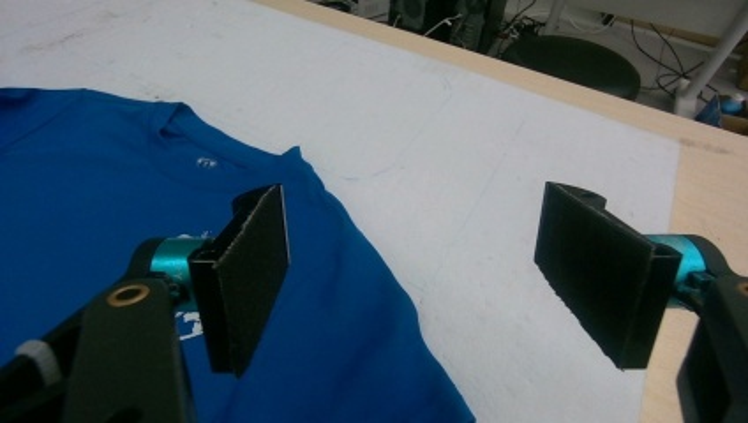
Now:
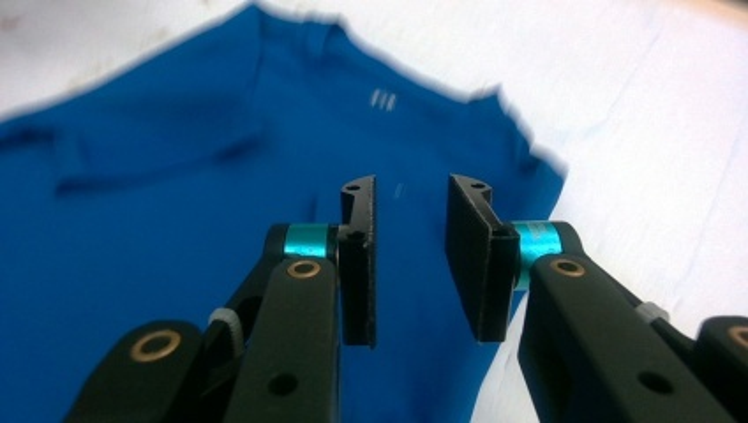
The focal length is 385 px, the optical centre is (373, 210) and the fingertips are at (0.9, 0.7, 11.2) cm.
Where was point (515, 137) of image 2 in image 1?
[310, 179]
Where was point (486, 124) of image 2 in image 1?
[286, 171]
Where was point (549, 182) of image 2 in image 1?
[342, 214]
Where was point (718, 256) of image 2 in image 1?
[464, 257]
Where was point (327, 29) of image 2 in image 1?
[175, 106]
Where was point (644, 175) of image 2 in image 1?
[416, 202]
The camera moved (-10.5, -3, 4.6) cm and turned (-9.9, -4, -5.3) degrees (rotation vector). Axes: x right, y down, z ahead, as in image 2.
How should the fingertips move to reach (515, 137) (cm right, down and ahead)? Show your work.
Same point in image 1: (310, 179)
Lens distortion: small
Corrected for the turn = (310, 179) rotated by (9.9, 4, 5.3) degrees = (342, 106)
Shift in x = 342 - 515 = -173 px
Pixels from centre = 342 - 373 = -31 px
Depth = (focal length * move right - pixels from centre * move ahead) / shift = (385 * (-10.5) - (-31) * 4.6) / (-173) = (-4042.5 - (-142.6)) / (-173) = -3899.9 / (-173) = 22.5 cm
Right of the camera = (x - centre x) * depth / focal length = (515 - 373) * 22.5 / 385 = 8.3 cm
Down from the camera = (y - centre y) * depth / focal length = (137 - 210) * 22.5 / 385 = -4.3 cm
Offset = (right, down, depth) - fingertips = (8.3, -4.3, 22.5) - (0.9, 0.7, 11.2) = (7.4, -5.0, 11.3) cm
Would the fingertips close on that exact spot? no
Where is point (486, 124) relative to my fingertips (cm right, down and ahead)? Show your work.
Same point in image 1: (286, 171)
Lens distortion: small
Corrected for the turn = (286, 171) rotated by (9.9, 4, 5.3) degrees = (319, 96)
Shift in x = 319 - 486 = -167 px
Pixels from centre = 319 - 373 = -54 px
Depth = (focal length * move right - pixels from centre * move ahead) / shift = (385 * (-10.5) - (-54) * 4.6) / (-167) = (-4042.5 - (-248.4)) / (-167) = -3794.1 / (-167) = 22.7 cm
Right of the camera = (x - centre x) * depth / focal length = (486 - 373) * 22.7 / 385 = 6.7 cm
Down from the camera = (y - centre y) * depth / focal length = (124 - 210) * 22.7 / 385 = -5.1 cm
Offset = (right, down, depth) - fingertips = (6.7, -5.1, 22.7) - (0.9, 0.7, 11.2) = (5.8, -5.8, 11.5) cm
Would the fingertips close on that exact spot? no
